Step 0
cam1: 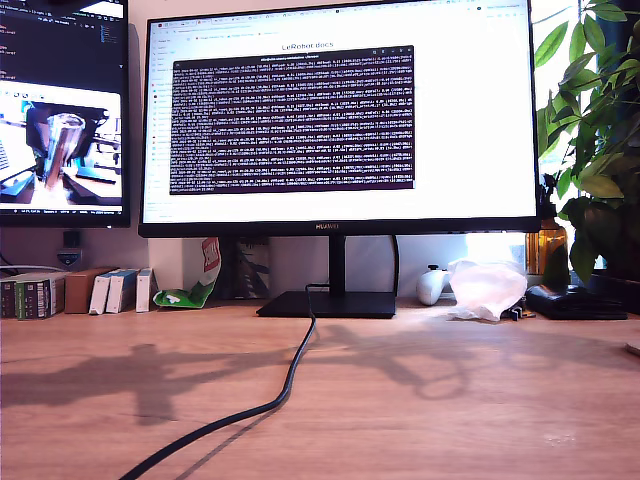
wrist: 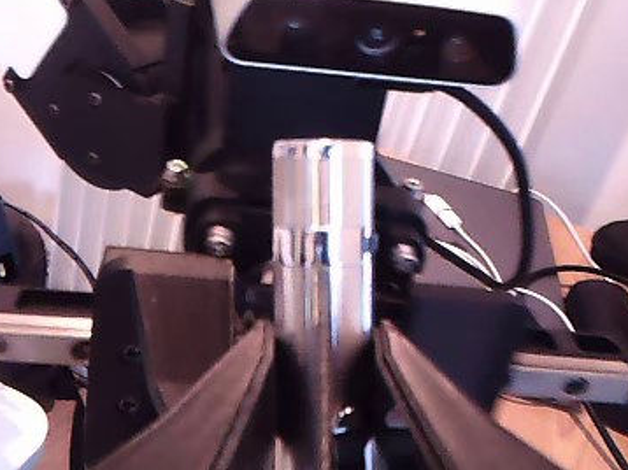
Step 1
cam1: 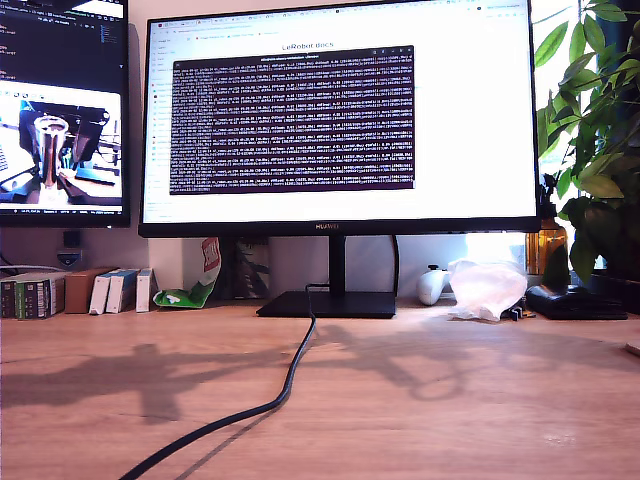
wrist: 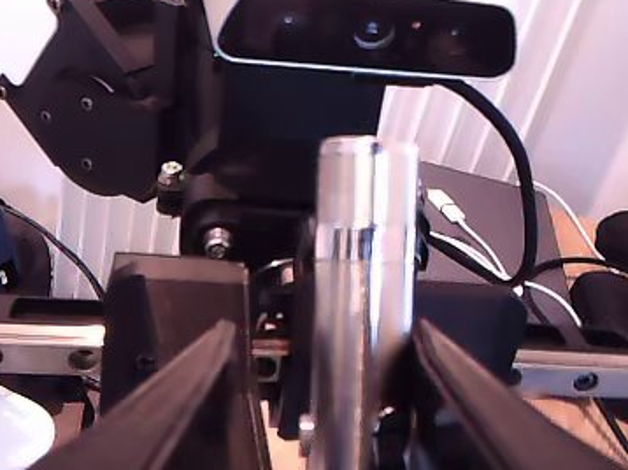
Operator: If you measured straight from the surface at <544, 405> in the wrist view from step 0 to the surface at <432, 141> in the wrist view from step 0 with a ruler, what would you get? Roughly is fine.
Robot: approx. 0.42 m
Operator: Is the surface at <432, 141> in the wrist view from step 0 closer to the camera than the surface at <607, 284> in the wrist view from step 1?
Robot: no
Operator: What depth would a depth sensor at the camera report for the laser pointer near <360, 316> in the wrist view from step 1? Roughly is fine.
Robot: approx. 0.11 m
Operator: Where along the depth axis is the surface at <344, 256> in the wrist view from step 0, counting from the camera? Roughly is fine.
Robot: approx. 0.11 m
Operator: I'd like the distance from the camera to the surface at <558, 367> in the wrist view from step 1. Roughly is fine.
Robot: approx. 0.20 m
